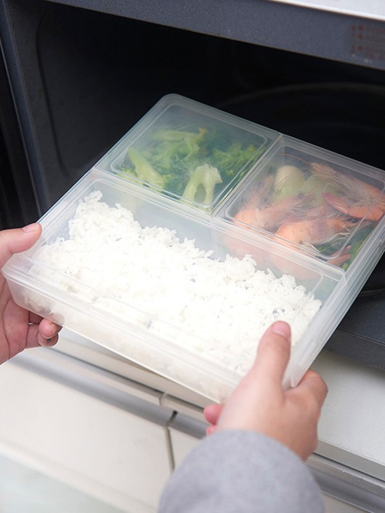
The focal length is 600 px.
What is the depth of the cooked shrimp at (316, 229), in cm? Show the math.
Opposite edges: (276, 231), (354, 225)
Real size ≈ 7.5 cm
Size in the image = √((354 - 276)² + (231 - 225)²) = 78 px
Depth = focal length × real size / size in the image = 600 × 7.5 / 78 = 57.7 cm
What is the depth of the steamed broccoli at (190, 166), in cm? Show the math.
Opposite edges: (116, 168), (265, 140)
Real size ≈ 16.0 cm
Size in the image = √((265 - 116)² + (168 - 140)²) = 152 px
Depth = focal length × real size / size in the image = 600 × 16.0 / 152 = 63.2 cm
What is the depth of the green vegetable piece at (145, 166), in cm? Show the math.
Opposite edges: (128, 149), (163, 187)
Real size ≈ 5.4 cm
Size in the image = √((163 - 128)² + (187 - 149)²) = 52 px
Depth = focal length × real size / size in the image = 600 × 5.4 / 52 = 62.3 cm
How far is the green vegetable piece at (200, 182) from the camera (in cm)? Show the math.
Opposite edges: (208, 164), (191, 202)
Real size ≈ 4.2 cm
Size in the image = √((208 - 191)² + (202 - 164)²) = 42 px
Depth = focal length × real size / size in the image = 600 × 4.2 / 42 = 60.0 cm
